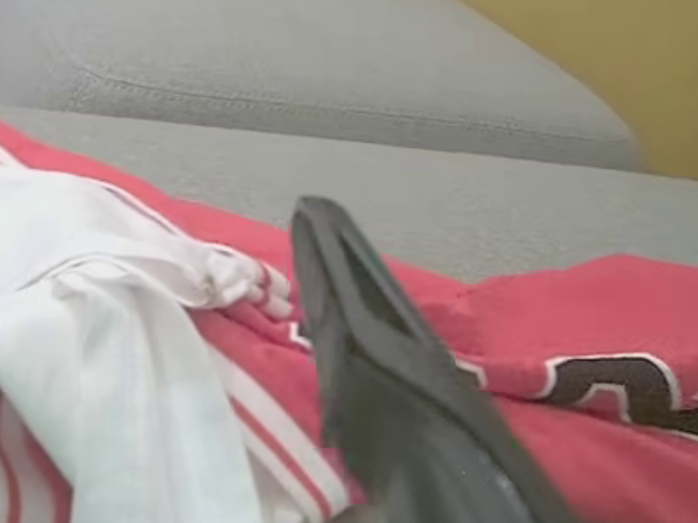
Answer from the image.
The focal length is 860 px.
[request] Is the surface at x=299, y=168 nearer the camera than the surface at x=585, y=197 is?
[reply] Yes
[request] Is the surface at x=381, y=100 nearer the camera than the surface at x=601, y=452 is?
[reply] No
[request] Is the surface at x=379, y=375 nearer the camera than the surface at x=88, y=189 is?
[reply] Yes
[request] How far is the surface at x=88, y=189 away from the surface at x=601, y=452?
[reply] As the crow flies, the surface at x=88, y=189 to the surface at x=601, y=452 is 17.3 centimetres.
[request] Camera-to-surface at x=238, y=447 range?
[reply] From the viewpoint of this photo, the surface at x=238, y=447 is 19.5 centimetres away.
[request] Between the surface at x=381, y=100 and the surface at x=238, y=447, what's the distance?
[reply] The distance from the surface at x=381, y=100 to the surface at x=238, y=447 is 51.7 centimetres.
